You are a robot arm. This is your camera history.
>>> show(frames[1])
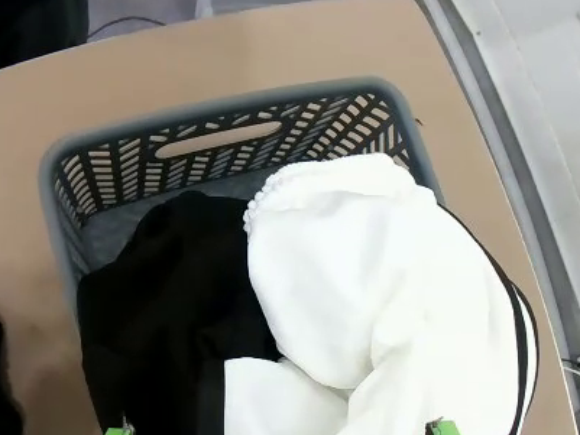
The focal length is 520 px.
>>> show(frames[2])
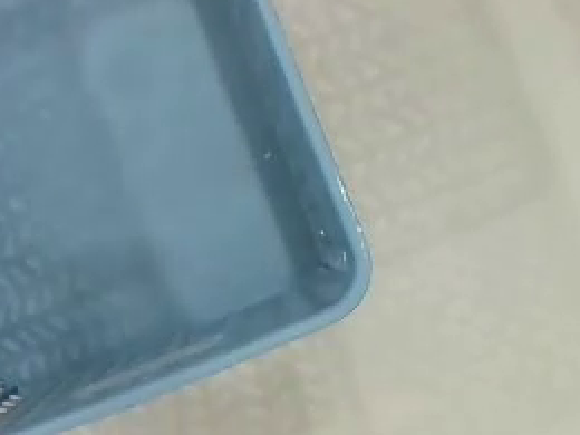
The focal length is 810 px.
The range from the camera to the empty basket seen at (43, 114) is 44.5 cm.
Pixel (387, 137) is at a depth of 45.1 cm.
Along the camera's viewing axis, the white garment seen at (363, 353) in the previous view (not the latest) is 18.2 cm out.
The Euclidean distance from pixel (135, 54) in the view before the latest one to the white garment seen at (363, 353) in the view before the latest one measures 33.1 cm.
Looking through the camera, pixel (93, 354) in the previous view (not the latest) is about 20.4 cm away.
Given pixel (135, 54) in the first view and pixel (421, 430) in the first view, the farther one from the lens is pixel (135, 54) in the first view.
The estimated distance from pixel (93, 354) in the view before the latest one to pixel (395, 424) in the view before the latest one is 12.6 cm.
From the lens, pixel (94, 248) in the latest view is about 44.3 cm away.
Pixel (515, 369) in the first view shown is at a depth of 19.5 cm.
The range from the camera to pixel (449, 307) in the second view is 44.9 cm.
